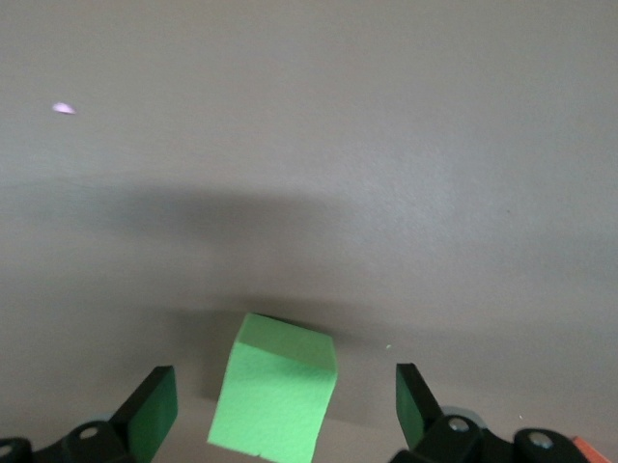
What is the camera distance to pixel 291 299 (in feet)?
0.839

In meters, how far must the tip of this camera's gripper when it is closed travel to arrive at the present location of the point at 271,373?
0.040

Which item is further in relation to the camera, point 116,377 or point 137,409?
point 116,377

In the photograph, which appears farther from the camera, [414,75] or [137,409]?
[414,75]

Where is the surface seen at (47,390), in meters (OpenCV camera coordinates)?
(-0.186, 0.111, 0.261)

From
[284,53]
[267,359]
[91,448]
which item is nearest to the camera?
[91,448]

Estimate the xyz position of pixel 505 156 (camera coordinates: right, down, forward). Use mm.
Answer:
(129, -51, 247)

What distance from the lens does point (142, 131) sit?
0.248 m

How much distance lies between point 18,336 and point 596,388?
40.4 cm

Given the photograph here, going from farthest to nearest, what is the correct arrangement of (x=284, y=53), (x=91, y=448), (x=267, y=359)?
(x=284, y=53)
(x=267, y=359)
(x=91, y=448)

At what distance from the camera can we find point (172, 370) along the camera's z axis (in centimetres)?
14.7

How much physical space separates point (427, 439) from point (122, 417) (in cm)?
9.0

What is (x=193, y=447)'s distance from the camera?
26.3 centimetres

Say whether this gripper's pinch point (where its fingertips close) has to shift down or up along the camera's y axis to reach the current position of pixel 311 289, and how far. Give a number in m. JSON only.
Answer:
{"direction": "up", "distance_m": 0.021}

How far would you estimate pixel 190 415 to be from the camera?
26.2 centimetres

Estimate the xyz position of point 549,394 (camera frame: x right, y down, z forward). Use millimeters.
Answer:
(167, 113, 258)

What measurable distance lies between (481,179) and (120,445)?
0.789ft

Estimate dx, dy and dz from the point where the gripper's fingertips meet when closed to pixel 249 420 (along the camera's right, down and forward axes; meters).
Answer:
(-0.022, 0.041, 0.036)

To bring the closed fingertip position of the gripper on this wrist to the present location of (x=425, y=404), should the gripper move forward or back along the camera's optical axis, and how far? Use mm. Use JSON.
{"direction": "back", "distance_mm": 48}

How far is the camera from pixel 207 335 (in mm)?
258

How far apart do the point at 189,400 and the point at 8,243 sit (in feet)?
0.542

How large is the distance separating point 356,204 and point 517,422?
0.191 meters

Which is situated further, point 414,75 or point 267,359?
point 414,75

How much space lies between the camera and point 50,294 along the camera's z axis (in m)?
0.256

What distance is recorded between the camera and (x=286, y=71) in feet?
0.800

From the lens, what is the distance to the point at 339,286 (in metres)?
0.255

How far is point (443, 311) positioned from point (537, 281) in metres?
0.067
